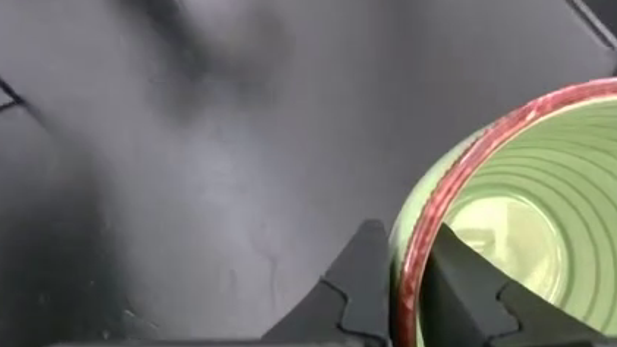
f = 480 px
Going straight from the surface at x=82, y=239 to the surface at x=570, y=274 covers 313 mm.
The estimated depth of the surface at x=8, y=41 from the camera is 443 mm.
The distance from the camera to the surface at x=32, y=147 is 387 mm.
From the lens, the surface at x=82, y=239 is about 345 mm away.
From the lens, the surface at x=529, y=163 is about 127 mm away.
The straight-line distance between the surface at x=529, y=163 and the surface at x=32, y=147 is 377 mm.
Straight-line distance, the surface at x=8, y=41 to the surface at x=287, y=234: 320 mm.
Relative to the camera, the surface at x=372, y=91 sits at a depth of 365 mm.
